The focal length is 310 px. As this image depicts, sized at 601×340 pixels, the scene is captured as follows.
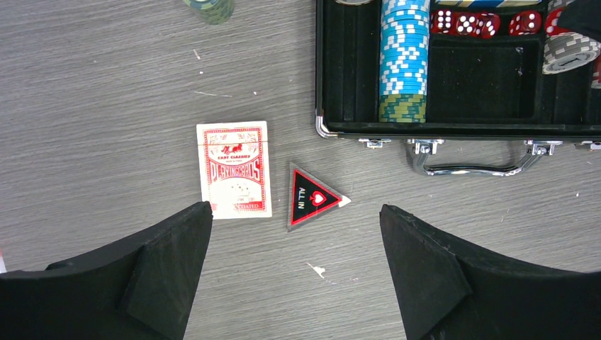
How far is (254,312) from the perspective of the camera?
319 millimetres

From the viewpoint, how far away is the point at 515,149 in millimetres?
300

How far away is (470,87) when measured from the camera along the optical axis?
28.9 centimetres

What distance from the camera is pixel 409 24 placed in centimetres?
24.5

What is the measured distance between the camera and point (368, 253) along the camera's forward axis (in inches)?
12.29

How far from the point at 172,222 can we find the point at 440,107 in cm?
26.6

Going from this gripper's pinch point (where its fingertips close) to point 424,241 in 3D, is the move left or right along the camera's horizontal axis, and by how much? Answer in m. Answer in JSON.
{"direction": "right", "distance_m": 0.043}

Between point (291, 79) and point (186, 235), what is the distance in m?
0.216

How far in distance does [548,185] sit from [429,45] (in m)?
0.187

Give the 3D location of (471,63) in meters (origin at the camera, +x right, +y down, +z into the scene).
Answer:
(0.162, -0.101, 0.287)

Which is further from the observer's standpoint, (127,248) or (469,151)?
(469,151)

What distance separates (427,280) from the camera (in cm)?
9.6

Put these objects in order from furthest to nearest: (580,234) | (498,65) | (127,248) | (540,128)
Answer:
(580,234), (498,65), (540,128), (127,248)

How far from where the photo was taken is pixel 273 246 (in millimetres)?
312

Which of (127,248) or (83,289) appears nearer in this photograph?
(83,289)

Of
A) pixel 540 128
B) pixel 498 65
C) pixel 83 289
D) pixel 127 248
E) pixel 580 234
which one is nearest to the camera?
pixel 83 289

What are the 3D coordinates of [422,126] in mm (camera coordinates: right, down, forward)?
(102, -37, 256)

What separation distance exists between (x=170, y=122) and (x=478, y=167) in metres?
0.304

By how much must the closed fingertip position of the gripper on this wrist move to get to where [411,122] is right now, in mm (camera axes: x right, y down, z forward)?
(95, -58, 103)

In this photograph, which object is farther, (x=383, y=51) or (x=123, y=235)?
(x=123, y=235)

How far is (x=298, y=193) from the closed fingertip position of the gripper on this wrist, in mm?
150

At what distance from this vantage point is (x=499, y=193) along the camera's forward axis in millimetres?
305

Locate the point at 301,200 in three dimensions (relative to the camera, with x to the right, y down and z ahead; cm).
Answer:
(0.1, 2.9, 30.0)

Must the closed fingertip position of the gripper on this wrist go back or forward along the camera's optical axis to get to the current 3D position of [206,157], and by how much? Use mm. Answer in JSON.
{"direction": "forward", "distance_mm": 136}

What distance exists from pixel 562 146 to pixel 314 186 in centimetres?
24.9

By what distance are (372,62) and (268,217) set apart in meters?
0.180

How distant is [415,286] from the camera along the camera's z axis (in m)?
0.105
